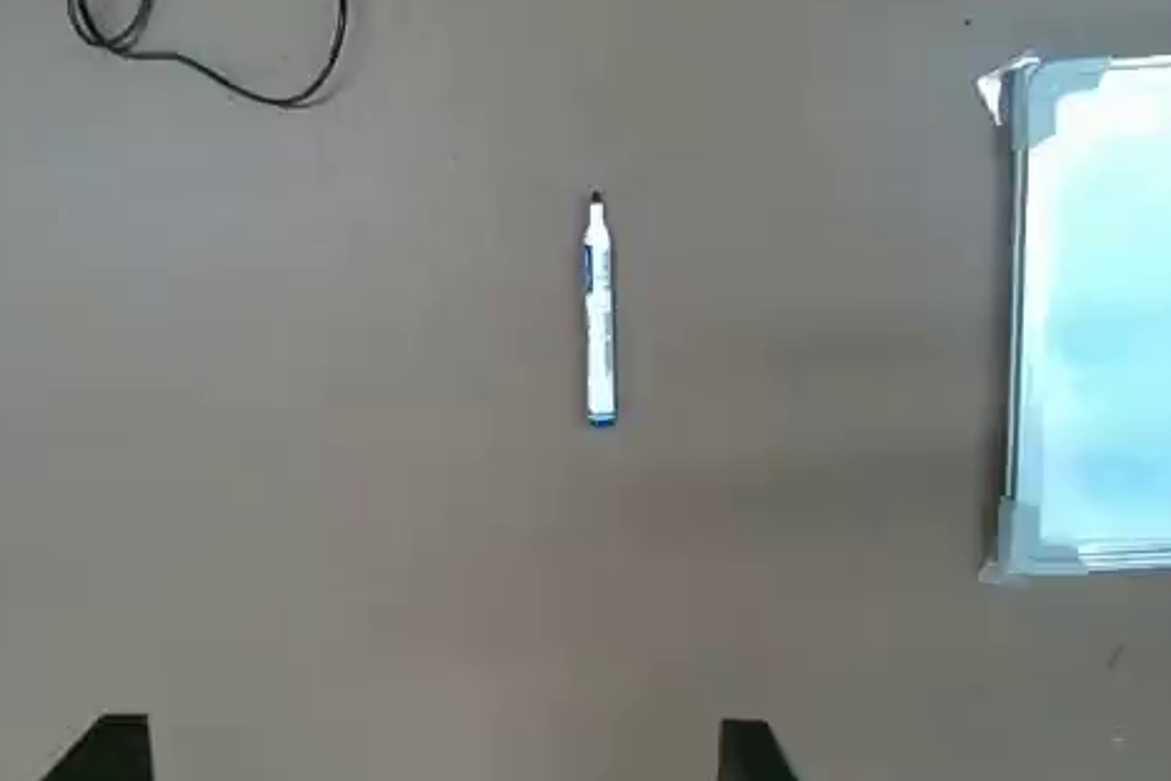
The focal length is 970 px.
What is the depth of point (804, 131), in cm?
55.4
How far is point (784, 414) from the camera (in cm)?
58.1
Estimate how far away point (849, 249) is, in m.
0.56
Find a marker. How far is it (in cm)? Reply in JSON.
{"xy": [599, 321], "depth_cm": 57.1}
